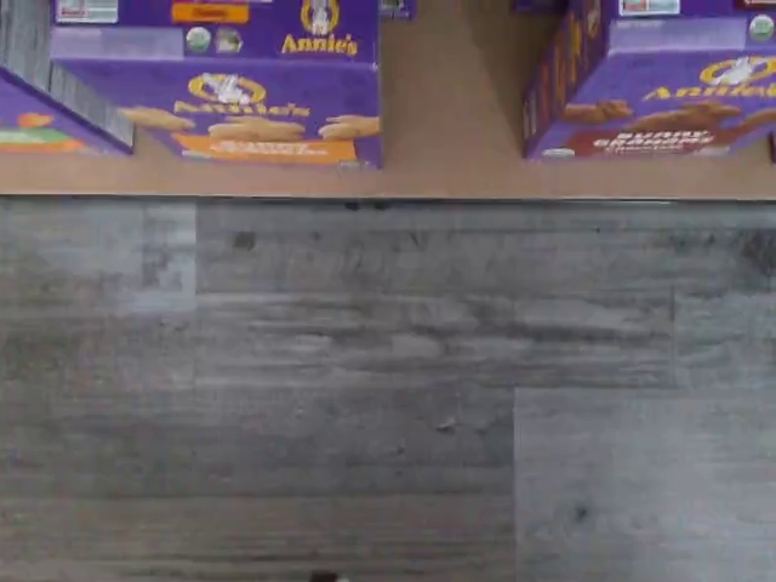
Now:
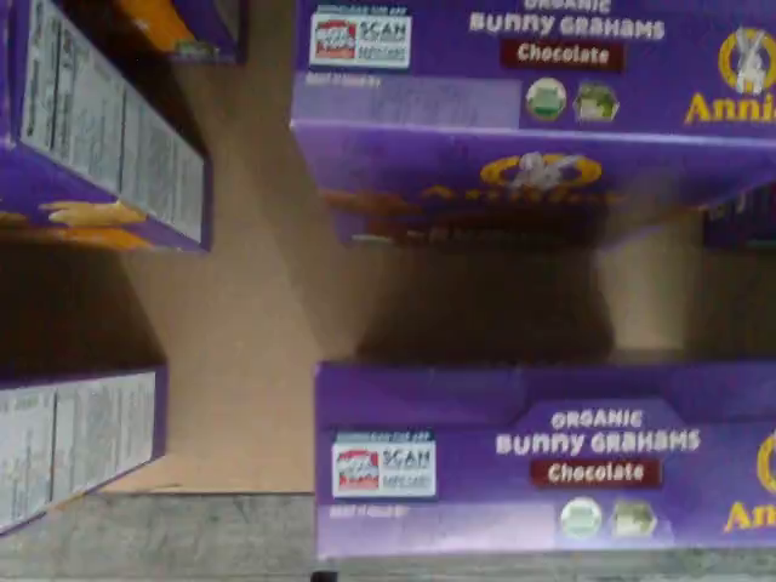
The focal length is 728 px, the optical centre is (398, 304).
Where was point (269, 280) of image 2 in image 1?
[456, 41]
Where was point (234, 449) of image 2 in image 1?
[432, 166]
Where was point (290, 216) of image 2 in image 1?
out of view
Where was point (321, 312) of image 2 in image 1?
[495, 64]
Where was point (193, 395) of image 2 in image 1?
[401, 127]
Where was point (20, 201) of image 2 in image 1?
out of view
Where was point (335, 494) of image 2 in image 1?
[618, 16]
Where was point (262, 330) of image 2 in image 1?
[451, 78]
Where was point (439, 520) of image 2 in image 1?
[679, 31]
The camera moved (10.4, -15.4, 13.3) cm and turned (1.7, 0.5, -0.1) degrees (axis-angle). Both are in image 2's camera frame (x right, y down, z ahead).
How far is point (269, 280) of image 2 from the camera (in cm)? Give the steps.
In image 1: (456, 41)
Lens distortion: small
Corrected for the turn = (456, 41) rotated by (-1.7, -0.5, 0.1) degrees = (449, 65)
Disparity in y = 65 - 280 = -215 px
Pixels from centre = 65 - 304 = -239 px
Depth = (focal length * move down - pixels from centre * move ahead) / disparity = (728 * (-15.4) - (-239) * 13.3) / (-215) = (-11211.2 - (-3178.7)) / (-215) = -8032.5 / (-215) = 37.4 cm
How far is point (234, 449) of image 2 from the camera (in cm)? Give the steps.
In image 1: (432, 166)
Lens distortion: small
Corrected for the turn = (432, 166) rotated by (-1.7, -0.5, 0.1) degrees = (426, 188)
Disparity in y = 188 - 449 = -261 px
Pixels from centre = 188 - 304 = -116 px
Depth = (focal length * move down - pixels from centre * move ahead) / disparity = (728 * (-15.4) - (-116) * 13.3) / (-261) = (-11211.2 - (-1542.8)) / (-261) = -9668.4 / (-261) = 37.0 cm
